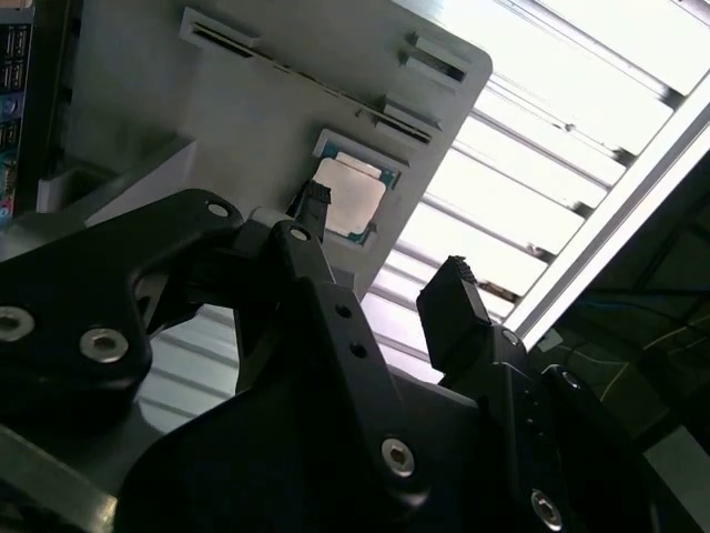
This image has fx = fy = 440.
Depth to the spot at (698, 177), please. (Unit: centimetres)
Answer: Approximately 107.2 centimetres.
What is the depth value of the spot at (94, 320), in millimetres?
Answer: About 66 millimetres.
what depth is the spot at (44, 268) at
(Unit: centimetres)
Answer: I'd say 7.0 centimetres.
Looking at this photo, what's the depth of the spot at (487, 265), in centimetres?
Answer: Close to 31.7 centimetres.
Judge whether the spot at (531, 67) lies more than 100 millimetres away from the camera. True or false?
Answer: True.
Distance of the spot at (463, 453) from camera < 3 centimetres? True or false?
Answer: False.
